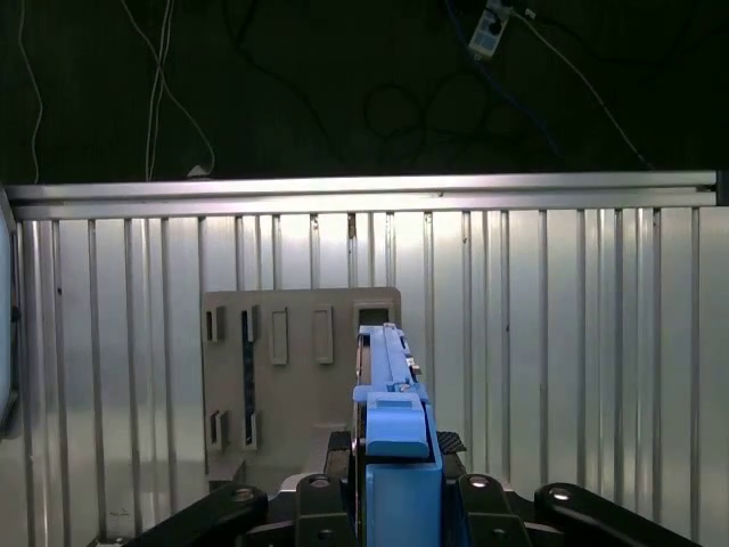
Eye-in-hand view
- Distance between the power strip near (486,32) and the disk near (387,365) please
Measure in centimetres.
- Approx. 135.6 cm.
- distance from camera to the ribbed aluminium table near (570,343)? Measure in centimetres.
- Approx. 47.4 cm.
- I want the one farther from the camera, the power strip near (486,32) or the spot at pixel (277,256).
- The power strip near (486,32).
- What's the range from the camera to the disk near (387,365)? Measure in centimetres.
- Approx. 19.0 cm.
- Along the viewing direction, how far away is the spot at pixel (281,92)? Measure in centimetres.
- Approx. 130.4 cm.
- Distance of the moulded fixture plate near (297,389) from camera < 40 cm?
- No.
- From this vantage point, how far off is the spot at pixel (322,239)? Measure in centimetres.
- Approx. 47.7 cm.
- Depth of the spot at pixel (506,454) from the viewer? Measure in centimetres.
- Approx. 47.8 cm.
